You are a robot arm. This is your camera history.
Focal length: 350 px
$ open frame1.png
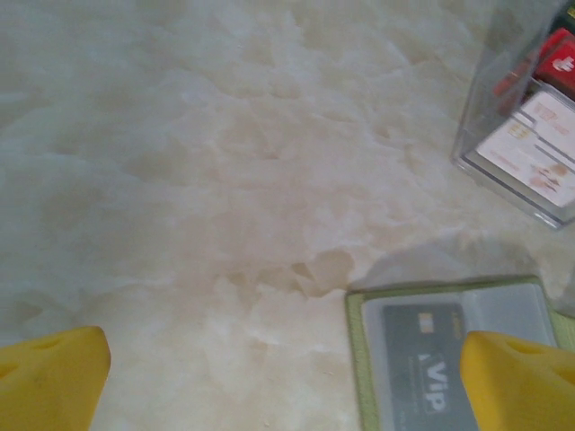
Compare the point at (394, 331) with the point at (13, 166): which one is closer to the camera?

point at (13, 166)

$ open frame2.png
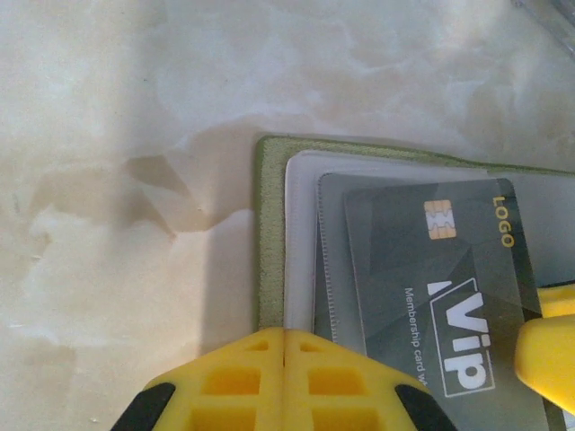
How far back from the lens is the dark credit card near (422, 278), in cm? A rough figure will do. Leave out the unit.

10

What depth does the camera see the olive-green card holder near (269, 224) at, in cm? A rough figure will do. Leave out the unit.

10

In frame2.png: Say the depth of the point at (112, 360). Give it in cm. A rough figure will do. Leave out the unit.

8

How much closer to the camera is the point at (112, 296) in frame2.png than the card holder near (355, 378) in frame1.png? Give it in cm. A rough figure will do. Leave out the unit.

11

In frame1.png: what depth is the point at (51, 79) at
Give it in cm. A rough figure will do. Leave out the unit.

19

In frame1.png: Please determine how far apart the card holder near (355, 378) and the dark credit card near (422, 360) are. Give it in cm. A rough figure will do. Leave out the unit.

4

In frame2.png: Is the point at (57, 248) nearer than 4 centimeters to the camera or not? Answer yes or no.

no

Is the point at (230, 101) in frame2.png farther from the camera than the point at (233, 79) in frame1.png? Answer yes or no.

no

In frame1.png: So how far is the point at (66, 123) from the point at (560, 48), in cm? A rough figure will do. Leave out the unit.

30

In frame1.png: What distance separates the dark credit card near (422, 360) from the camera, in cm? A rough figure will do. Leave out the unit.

20

